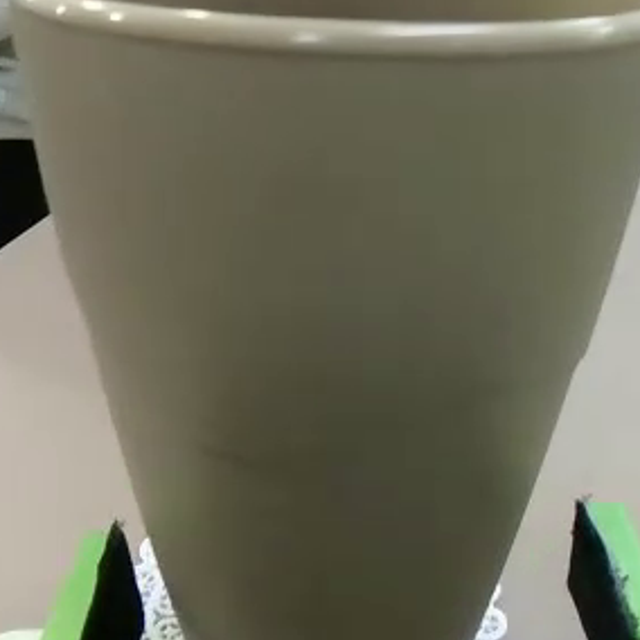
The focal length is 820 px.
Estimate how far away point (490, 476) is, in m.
0.106
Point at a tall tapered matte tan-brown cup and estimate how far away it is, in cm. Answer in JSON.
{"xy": [345, 136], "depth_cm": 7.1}
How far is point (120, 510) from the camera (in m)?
0.218
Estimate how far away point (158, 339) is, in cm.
9.0
